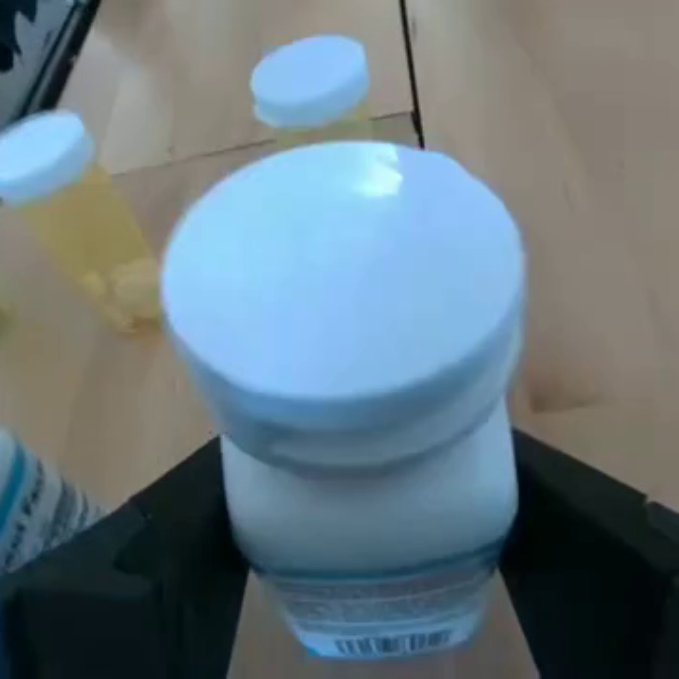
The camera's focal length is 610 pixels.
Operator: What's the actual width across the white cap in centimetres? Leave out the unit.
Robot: 2.6
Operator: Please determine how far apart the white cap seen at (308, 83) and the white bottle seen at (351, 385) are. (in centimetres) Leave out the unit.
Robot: 9.6
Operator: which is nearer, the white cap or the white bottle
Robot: white bottle
